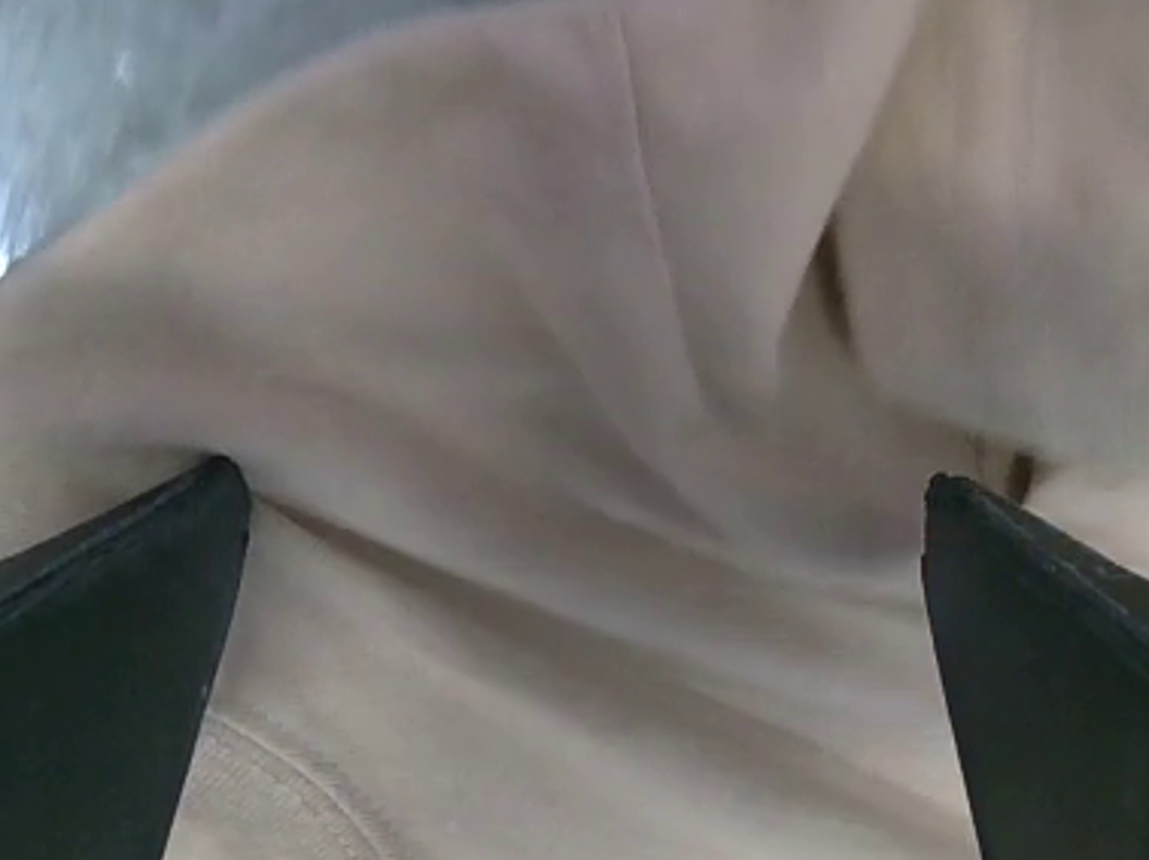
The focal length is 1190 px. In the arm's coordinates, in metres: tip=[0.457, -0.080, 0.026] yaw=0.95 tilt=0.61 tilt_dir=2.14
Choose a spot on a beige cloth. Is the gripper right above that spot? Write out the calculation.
Beige cloth: pixel (585, 317)
Spot straight below the gripper: (571, 483)
Offset right in the image ≈ 0.001 m
Offset up in the image ≈ 0.023 m
Image right, in the arm's axes = (cos(yaw), sin(yaw)) = (cos(0.95), sin(0.95)) = (0.582, 0.813)
Image up, in the arm's axes = (-sin(yaw), cos(yaw)) = (-0.813, 0.582)
Move = offset right · image right + offset up · image up = 0.001 · (0.582, 0.813) + 0.023 · (-0.813, 0.582) = (-0.018, 0.014) m
Goal = tip + move = (0.457, -0.080) + (-0.018, 0.014) = (0.439, -0.066) m
Length of the move = √((-0.018)² + 0.014²) = 0.023 m
Lined up (within 0.02 m)? 0.023 ≥ 0.02, so no
